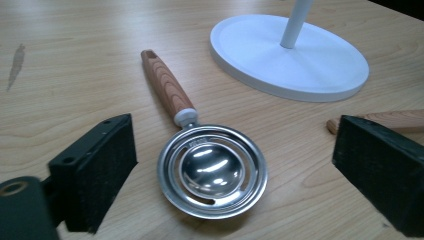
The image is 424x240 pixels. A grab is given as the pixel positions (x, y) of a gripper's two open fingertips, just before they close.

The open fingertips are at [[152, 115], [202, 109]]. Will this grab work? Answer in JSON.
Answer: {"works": true}

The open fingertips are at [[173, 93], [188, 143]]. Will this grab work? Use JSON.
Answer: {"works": false, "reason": "too_narrow"}

